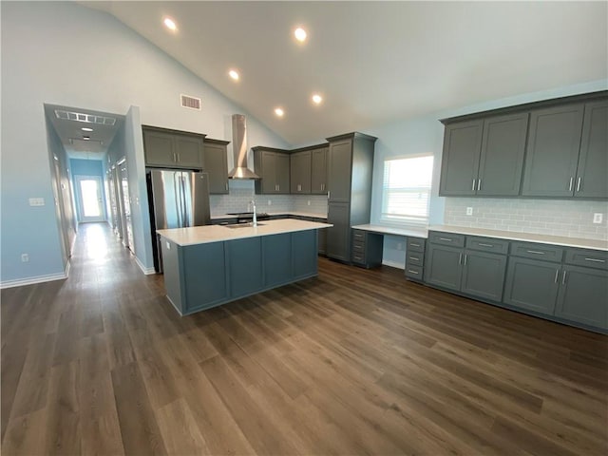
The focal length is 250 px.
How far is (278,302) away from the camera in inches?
131

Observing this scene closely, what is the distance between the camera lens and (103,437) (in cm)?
149

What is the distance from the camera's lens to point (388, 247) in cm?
500

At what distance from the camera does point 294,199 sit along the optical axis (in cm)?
713

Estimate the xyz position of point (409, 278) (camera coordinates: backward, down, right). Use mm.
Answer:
(-4113, 841, 1753)

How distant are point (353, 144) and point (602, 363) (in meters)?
4.06

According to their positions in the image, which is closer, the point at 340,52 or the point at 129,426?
the point at 129,426

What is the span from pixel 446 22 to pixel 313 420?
12.8 ft

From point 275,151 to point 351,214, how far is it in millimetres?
2814

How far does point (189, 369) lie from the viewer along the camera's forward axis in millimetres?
2076

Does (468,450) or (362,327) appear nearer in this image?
(468,450)

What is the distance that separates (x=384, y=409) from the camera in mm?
1703

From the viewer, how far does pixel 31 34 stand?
3539 mm

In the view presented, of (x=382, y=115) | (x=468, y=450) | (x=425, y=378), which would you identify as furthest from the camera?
(x=382, y=115)

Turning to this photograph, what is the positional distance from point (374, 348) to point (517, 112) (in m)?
3.32

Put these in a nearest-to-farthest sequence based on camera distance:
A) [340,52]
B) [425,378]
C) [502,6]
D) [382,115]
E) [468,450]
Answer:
1. [468,450]
2. [425,378]
3. [502,6]
4. [340,52]
5. [382,115]

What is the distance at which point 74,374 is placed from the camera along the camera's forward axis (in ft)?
6.57

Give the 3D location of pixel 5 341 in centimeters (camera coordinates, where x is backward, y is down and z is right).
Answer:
(-240, 110, -288)

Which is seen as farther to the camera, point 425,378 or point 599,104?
point 599,104

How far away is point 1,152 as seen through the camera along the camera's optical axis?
349cm

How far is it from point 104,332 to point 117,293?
1.15 metres

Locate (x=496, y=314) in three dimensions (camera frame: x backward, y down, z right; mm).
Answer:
(-3021, 1056, 2338)

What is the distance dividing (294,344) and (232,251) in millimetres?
1428
